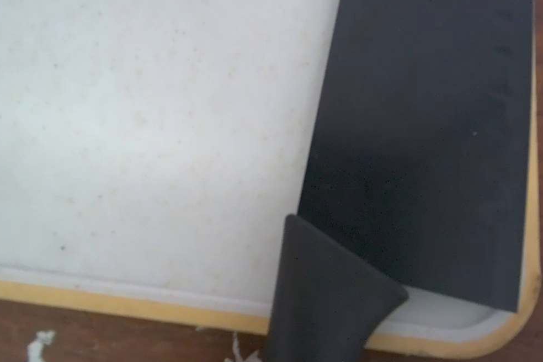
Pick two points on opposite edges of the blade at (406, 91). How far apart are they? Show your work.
Actual size ≈ 6.8 cm
Endpoints: (323, 85), (530, 101)
Apparent size = √((530 - 323)² + (101 - 85)²) = 208 px
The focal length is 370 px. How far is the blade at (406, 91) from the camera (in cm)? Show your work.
Depth = focal length × actual size / apparent size = 370 × 6.8 / 208 = 12.1 cm
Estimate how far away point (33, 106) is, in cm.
11.4
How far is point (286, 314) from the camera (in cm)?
9.6
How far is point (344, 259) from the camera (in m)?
0.101
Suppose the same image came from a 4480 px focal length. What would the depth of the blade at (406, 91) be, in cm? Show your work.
Depth = focal length × actual size / apparent size = 4480 × 6.8 / 208 = 146.5 cm
